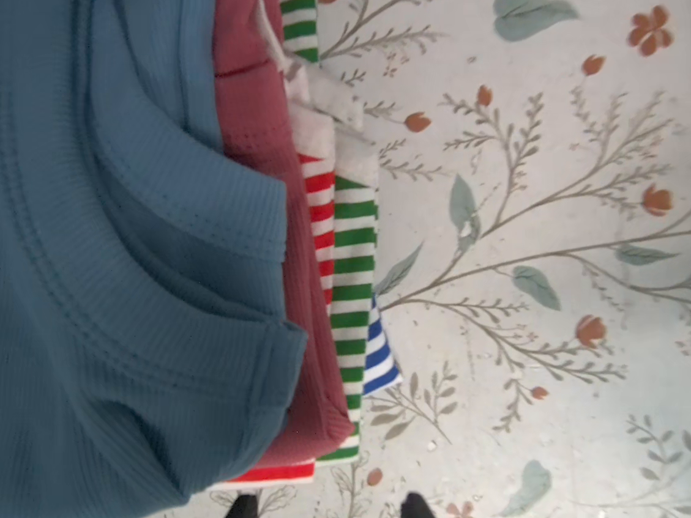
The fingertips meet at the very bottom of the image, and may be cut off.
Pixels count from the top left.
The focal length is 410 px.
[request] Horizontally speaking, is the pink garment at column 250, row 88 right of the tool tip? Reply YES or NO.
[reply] NO
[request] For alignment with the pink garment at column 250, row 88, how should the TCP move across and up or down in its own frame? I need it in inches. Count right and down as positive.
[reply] [-0.8, -3.2]
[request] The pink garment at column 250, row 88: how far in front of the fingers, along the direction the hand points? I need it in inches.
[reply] 2.4
